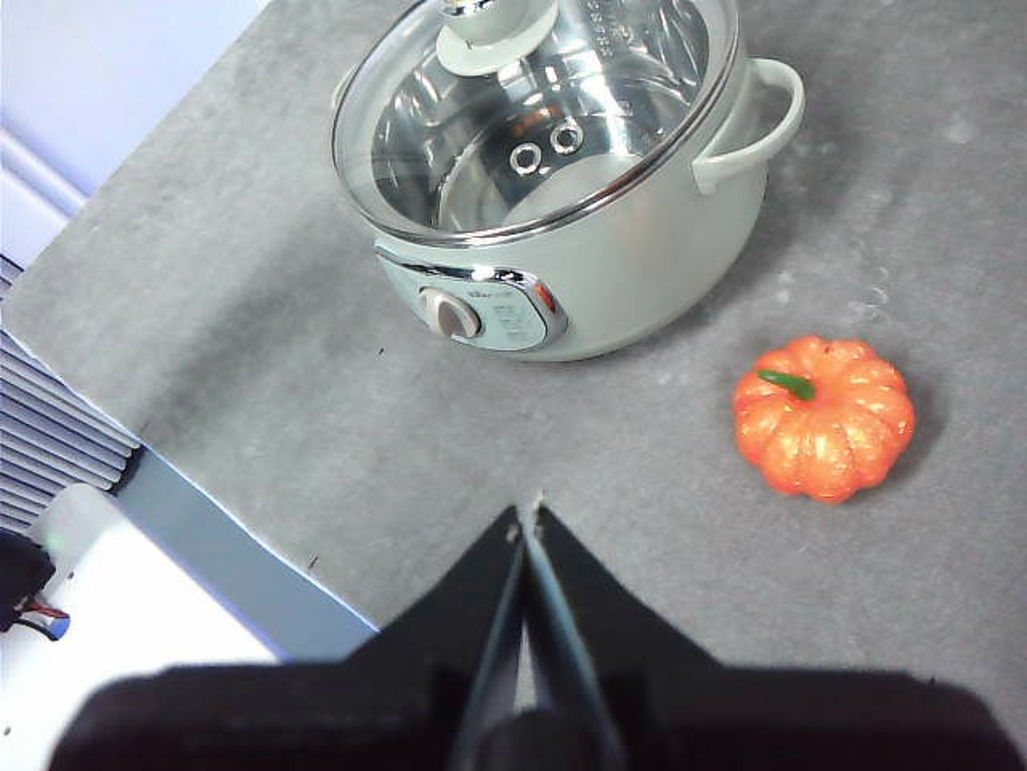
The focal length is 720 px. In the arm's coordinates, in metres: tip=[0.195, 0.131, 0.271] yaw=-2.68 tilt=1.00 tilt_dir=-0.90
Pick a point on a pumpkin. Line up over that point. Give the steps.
Pumpkin: at (827, 415)
Spot straight below the gripper: (691, 737)
Gap right in the picture ≈ 0.085 m
Gap up in the picture ≈ 0.126 m
Picture right, in the arm's axes = (cos(yaw), sin(yaw)) = (cos(-2.68), sin(-2.68)) = (-0.895, -0.445)
Picture up, in the arm's axes = (-sin(yaw), cos(yaw)) = (0.445, -0.895)
Move = gap right × picture right + gap up × picture up = 0.085 × (-0.895, -0.445) + 0.126 × (0.445, -0.895) = (-0.020, -0.151) m
New position = tip + move = (0.195, 0.131) + (-0.020, -0.151) = (0.175, -0.020) m
Distance to move = √((-0.020)² + (-0.151)²) = 0.152 m
Lined up already (within 0.02 m)? 0.152 ≥ 0.02, so no
